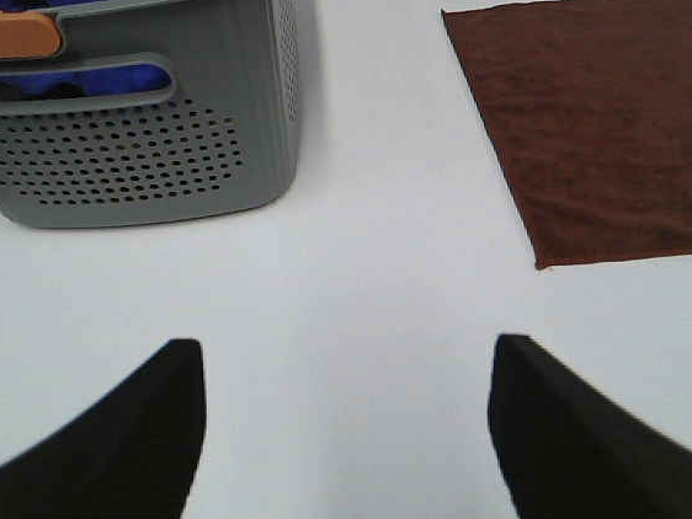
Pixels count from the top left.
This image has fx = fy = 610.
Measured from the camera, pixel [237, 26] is 34.1 centimeters away.
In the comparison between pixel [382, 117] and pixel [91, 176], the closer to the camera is pixel [91, 176].
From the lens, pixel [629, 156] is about 49.2 centimeters away.
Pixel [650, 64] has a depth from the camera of 56.1 centimeters.
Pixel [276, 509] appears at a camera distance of 34.6 centimeters.
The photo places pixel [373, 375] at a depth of 39.0 centimeters.
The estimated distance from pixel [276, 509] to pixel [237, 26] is 27.2 centimeters.
